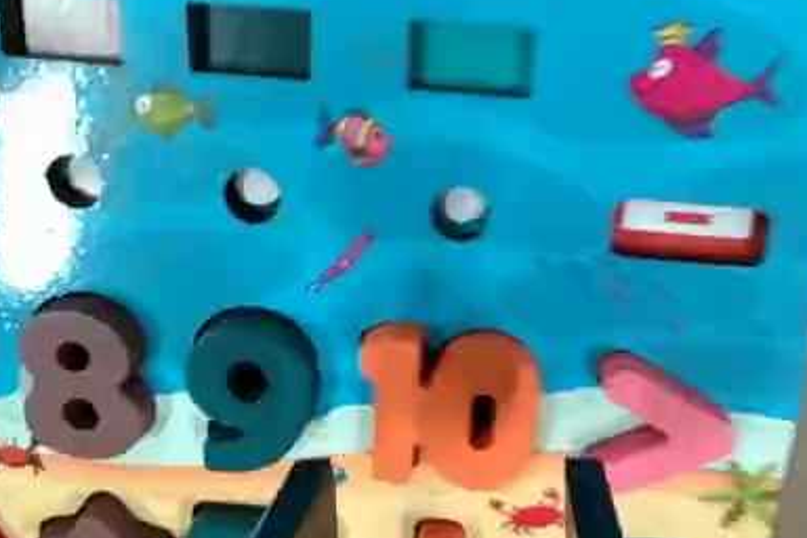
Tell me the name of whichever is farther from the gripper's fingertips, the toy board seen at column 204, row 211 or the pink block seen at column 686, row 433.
The toy board
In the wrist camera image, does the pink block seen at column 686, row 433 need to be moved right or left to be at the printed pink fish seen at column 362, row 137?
Left
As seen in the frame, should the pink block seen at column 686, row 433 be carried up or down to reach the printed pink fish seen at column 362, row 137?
Up
